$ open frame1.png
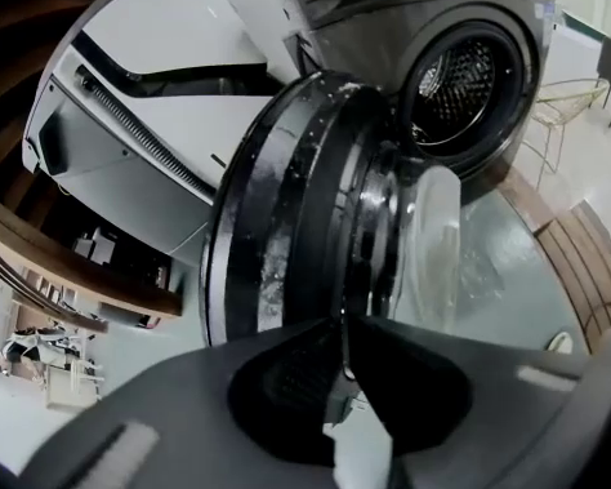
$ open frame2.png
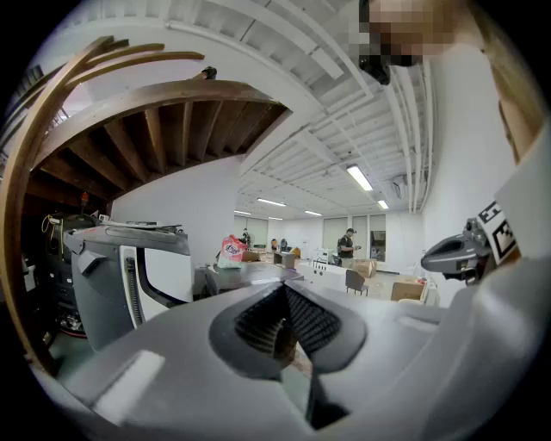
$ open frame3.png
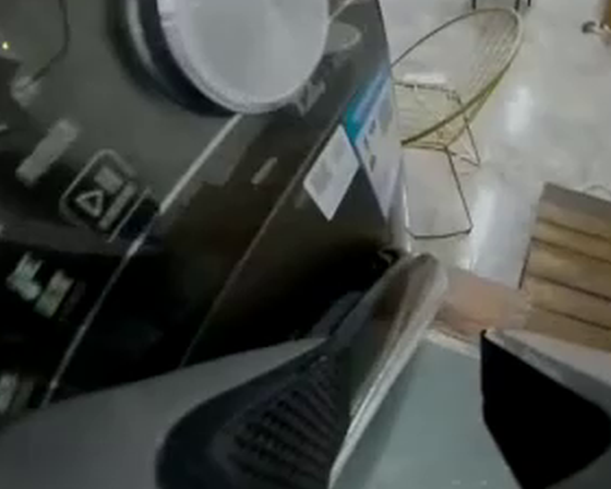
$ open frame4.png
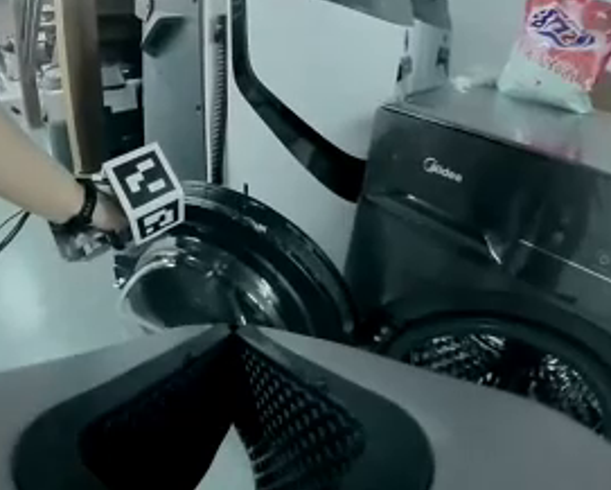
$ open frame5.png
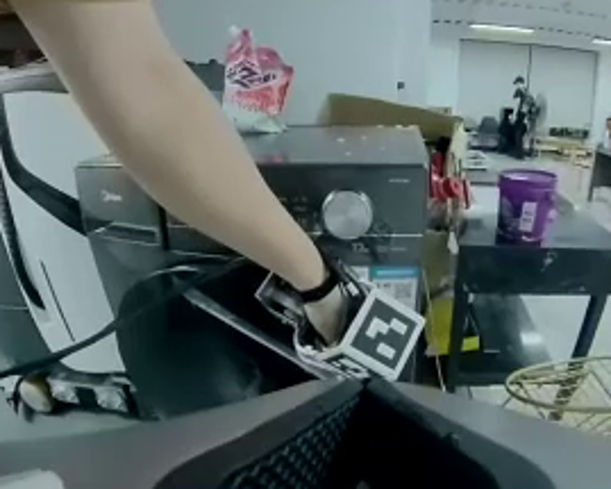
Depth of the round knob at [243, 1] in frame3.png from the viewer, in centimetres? 6.8
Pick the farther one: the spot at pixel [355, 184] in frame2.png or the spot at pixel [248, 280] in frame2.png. spot at pixel [355, 184] in frame2.png
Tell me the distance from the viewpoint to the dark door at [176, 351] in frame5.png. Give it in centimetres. 67.9
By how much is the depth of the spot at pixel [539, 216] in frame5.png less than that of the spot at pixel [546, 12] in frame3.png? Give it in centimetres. 69.8
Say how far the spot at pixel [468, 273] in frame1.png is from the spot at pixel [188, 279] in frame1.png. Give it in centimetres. 154.4
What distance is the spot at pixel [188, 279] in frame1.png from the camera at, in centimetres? 126.0
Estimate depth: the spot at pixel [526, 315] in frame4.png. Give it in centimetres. 37.4
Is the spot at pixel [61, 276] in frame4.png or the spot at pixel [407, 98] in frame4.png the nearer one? spot at pixel [407, 98] in frame4.png
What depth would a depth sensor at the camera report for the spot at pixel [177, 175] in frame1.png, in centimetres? 42.8
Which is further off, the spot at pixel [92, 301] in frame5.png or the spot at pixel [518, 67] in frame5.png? spot at pixel [518, 67] in frame5.png
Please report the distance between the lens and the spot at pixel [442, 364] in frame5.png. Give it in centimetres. 114.6
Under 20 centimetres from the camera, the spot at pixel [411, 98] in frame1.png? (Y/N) N
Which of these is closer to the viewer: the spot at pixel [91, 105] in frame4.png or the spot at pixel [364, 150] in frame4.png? spot at pixel [364, 150] in frame4.png
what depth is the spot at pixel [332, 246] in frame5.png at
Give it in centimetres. 46.6
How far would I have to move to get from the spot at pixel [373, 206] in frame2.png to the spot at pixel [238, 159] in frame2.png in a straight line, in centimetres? 491.4
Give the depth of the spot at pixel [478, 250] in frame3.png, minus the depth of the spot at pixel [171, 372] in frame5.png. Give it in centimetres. 35.7
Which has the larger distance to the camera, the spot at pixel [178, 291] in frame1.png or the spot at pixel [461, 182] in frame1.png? spot at pixel [178, 291] in frame1.png
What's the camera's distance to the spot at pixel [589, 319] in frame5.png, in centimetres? 82.9
